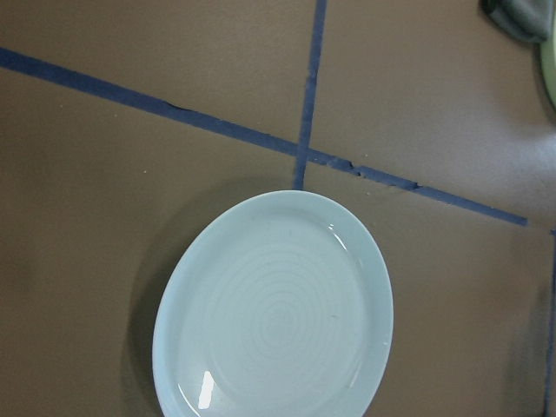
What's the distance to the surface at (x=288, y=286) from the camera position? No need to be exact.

about 0.29 m

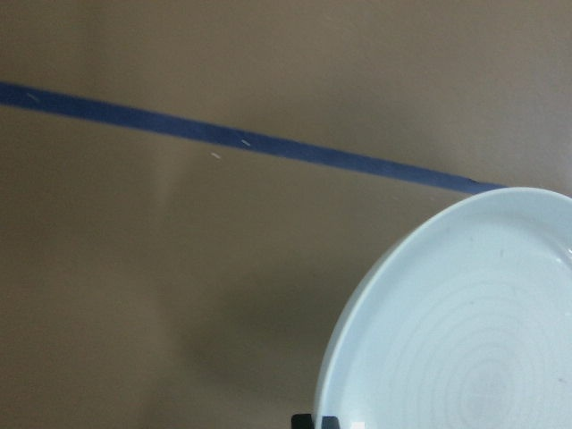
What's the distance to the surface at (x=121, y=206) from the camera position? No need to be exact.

about 0.19 m

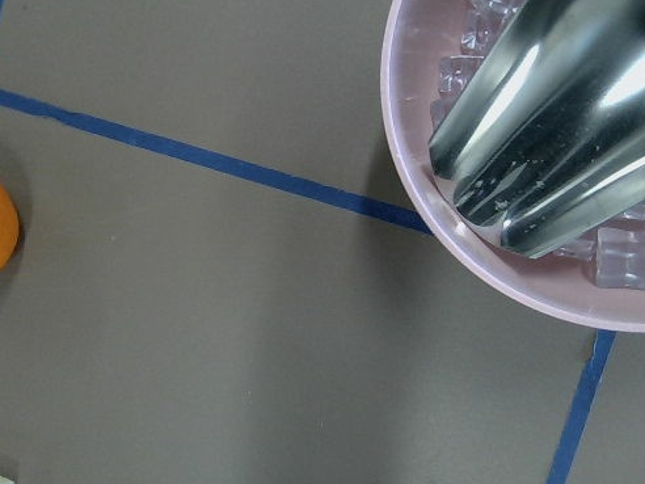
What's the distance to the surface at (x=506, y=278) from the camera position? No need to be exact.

about 0.25 m

